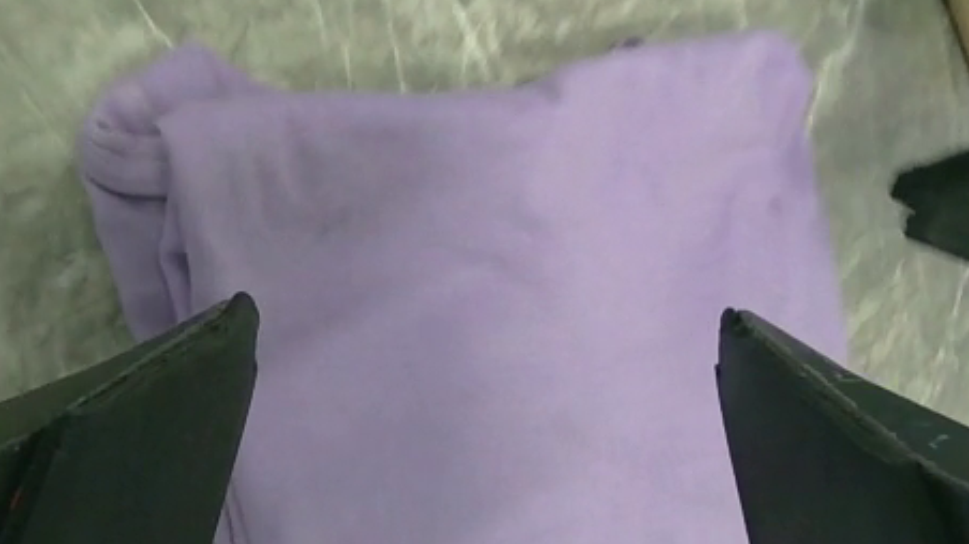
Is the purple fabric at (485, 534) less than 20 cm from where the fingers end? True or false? True
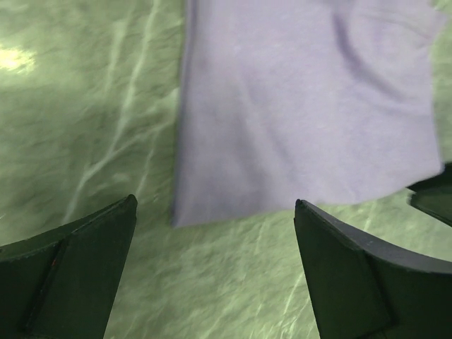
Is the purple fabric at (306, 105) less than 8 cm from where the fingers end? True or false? False
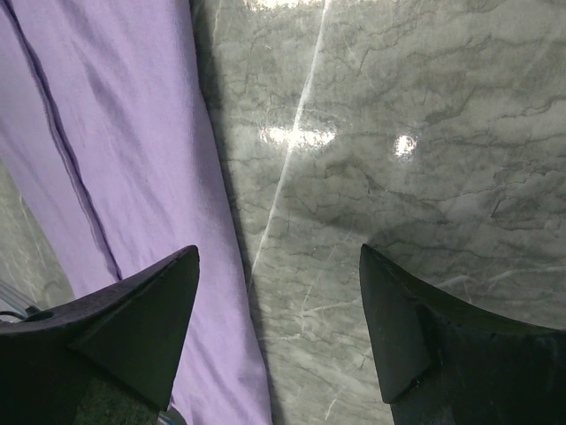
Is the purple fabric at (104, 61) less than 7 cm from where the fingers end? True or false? False
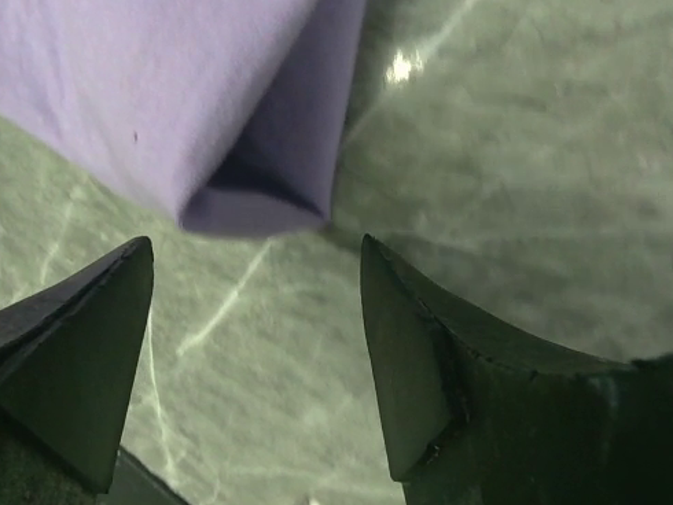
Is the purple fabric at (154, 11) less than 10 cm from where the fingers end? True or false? True
